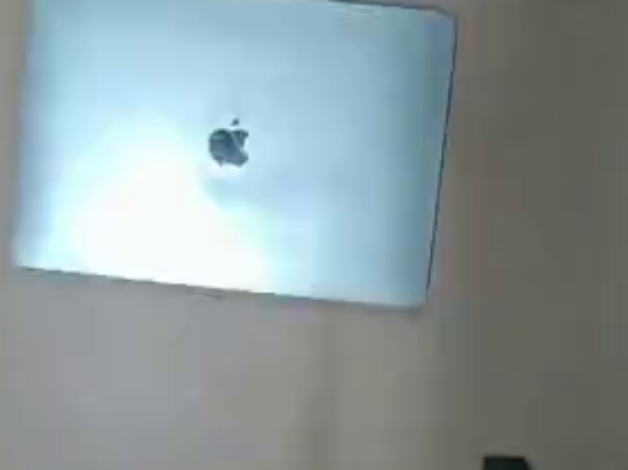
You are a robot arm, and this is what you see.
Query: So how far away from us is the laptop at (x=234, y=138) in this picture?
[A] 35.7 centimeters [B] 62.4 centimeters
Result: [B] 62.4 centimeters
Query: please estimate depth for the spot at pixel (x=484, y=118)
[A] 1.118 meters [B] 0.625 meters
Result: [B] 0.625 meters
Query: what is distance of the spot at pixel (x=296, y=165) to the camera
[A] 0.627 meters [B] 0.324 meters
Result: [A] 0.627 meters
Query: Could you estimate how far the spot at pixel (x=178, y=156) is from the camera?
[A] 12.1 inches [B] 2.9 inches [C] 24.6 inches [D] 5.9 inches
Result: [C] 24.6 inches
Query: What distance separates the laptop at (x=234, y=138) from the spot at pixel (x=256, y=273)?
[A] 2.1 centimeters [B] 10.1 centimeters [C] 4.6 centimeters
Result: [B] 10.1 centimeters
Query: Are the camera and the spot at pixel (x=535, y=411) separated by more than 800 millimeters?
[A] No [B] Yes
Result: [A] No
